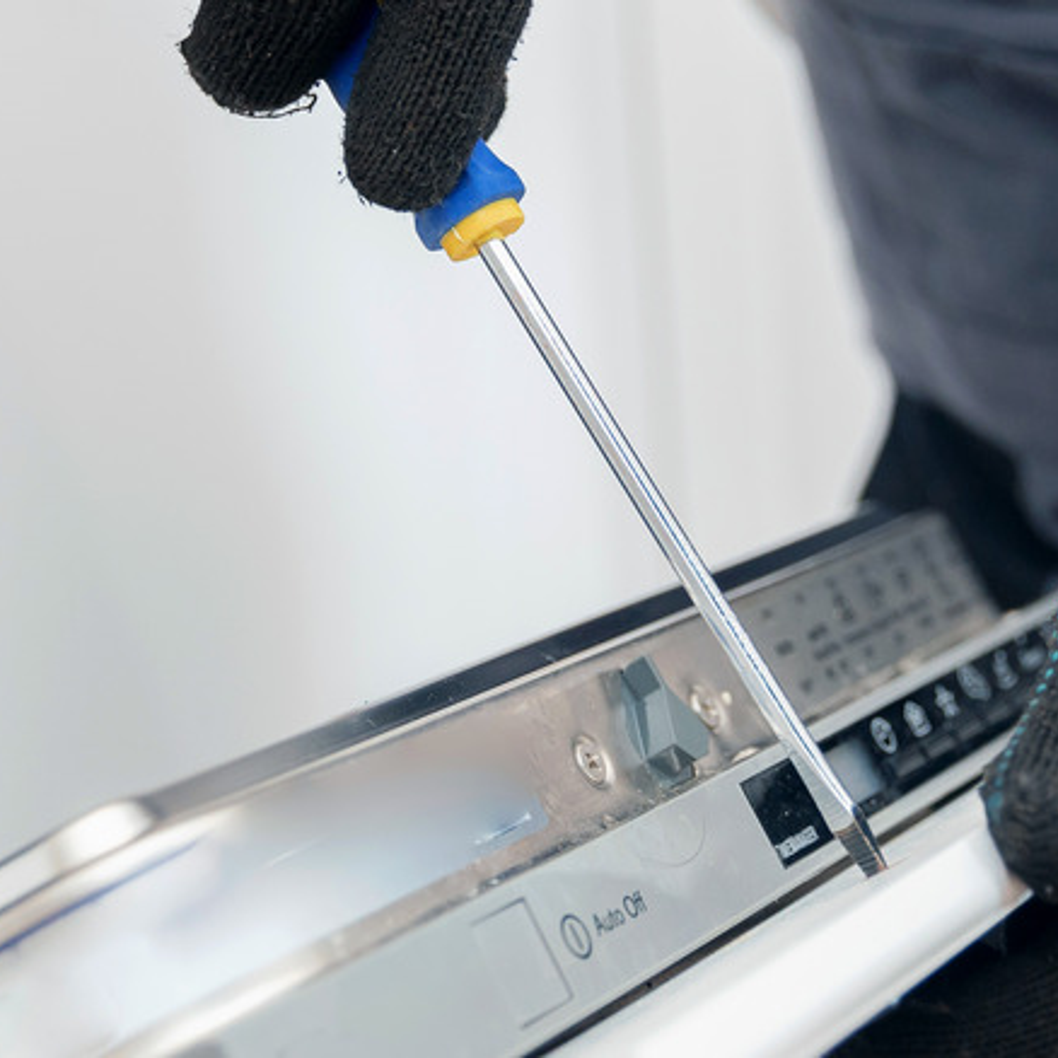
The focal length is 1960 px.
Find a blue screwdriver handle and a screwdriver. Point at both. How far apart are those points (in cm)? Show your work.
Blue screwdriver handle: at (467, 192), depth ~ 49.2 cm
Screwdriver: at (486, 237), depth ~ 49.6 cm
Offset in the image plane ~ 1.2 cm
Depth offset = 49.6 - 49.2 = 0.4 cm
Straight-line distance = sqrt(offset in the image plane**2 + depth offset**2) = sqrt(1.2**2 + 0.4**2) = 1.3 cm
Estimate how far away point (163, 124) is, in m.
0.68
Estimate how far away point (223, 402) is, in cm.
70.0
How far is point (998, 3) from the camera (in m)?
0.69
